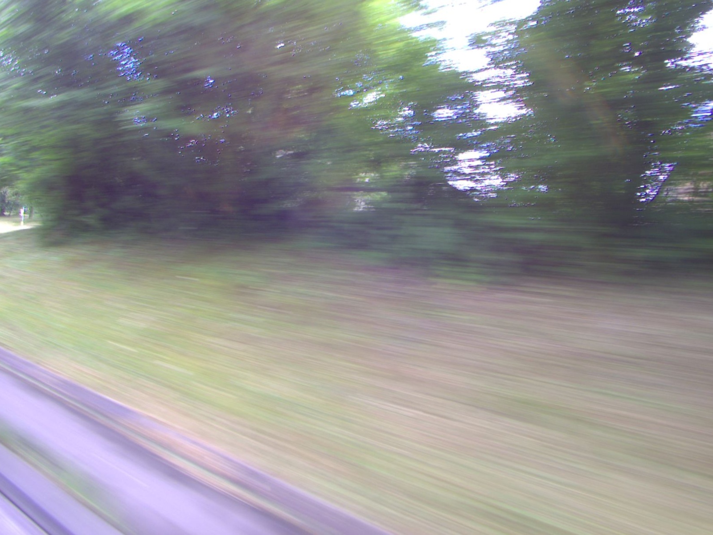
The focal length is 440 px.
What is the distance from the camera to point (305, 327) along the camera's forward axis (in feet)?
17.2

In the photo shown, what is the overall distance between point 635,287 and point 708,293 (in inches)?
27.6

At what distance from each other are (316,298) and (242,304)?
1066 millimetres

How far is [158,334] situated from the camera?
5379 millimetres

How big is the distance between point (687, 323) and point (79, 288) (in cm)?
849

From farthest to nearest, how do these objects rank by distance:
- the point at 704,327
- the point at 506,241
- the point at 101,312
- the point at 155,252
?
the point at 155,252
the point at 101,312
the point at 506,241
the point at 704,327

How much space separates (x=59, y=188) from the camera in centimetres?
1036

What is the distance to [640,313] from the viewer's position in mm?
4482

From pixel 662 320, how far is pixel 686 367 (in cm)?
80

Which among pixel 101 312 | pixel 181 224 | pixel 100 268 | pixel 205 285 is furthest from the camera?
pixel 181 224

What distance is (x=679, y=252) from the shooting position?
17.7ft

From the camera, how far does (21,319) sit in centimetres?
610

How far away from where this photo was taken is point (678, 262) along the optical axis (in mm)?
5196

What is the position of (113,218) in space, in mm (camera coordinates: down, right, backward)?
(-1192, -6166, -11164)

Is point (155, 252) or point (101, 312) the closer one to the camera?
point (101, 312)

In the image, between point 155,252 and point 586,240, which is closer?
point 586,240

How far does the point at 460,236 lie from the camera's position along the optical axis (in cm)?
572

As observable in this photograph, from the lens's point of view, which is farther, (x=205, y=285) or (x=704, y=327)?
(x=205, y=285)

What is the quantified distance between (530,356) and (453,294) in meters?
1.46

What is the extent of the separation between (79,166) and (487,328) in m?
10.4

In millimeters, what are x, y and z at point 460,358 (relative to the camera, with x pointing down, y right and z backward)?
(848, 1012, -4264)

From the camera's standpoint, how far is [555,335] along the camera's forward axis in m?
4.32

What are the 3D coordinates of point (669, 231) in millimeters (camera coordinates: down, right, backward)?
(-426, 3827, -5413)
